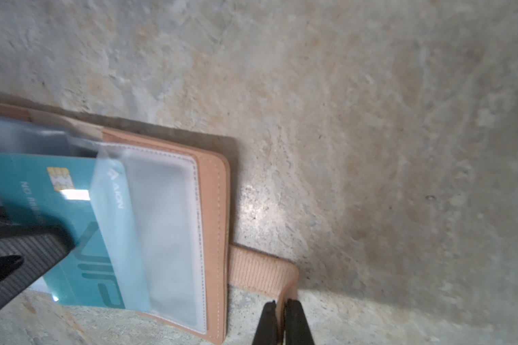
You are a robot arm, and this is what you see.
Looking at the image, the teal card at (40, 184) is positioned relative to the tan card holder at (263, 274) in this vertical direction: up.
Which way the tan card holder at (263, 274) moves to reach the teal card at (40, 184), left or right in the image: left.
